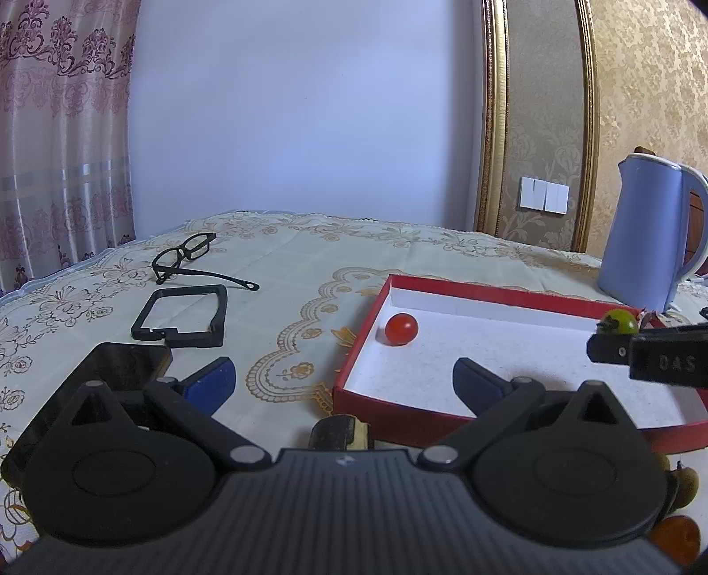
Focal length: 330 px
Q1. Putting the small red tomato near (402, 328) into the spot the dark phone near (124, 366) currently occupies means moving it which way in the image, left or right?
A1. left

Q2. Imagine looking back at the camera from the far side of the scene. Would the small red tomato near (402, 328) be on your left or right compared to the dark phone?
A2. left

